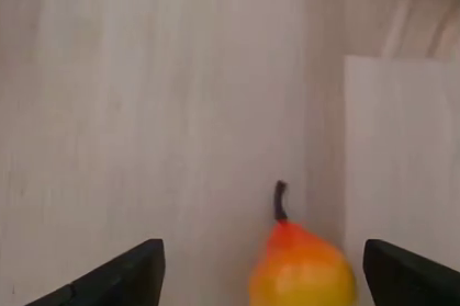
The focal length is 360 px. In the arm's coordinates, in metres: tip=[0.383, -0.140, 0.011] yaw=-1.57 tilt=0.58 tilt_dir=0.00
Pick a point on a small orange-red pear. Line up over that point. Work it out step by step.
Small orange-red pear: at (301, 286)
Where the gripper would land: (267, 258)
Error right in the image ≈ 0.008 m
Error up in the image ≈ -0.008 m
Image right, in the arm's axes = (cos(yaw), sin(yaw)) = (cos(-1.57), sin(-1.57)) = (0.001, -1.000)
Image up, in the arm's axes = (-sin(yaw), cos(yaw)) = (1.000, 0.001)
Move = error right * image right + error up * image up = 0.008 * (0.001, -1.000) + (-0.008) * (1.000, 0.001) = (-0.008, -0.008) m
Target = tip + move = (0.383, -0.140) + (-0.008, -0.008) = (0.375, -0.148) m
Length of the move = sqrt((-0.008)^2 + (-0.008)^2) = 0.011 m
Lined up before the move (within 0.02 m)? 0.011 < 0.02, so yes
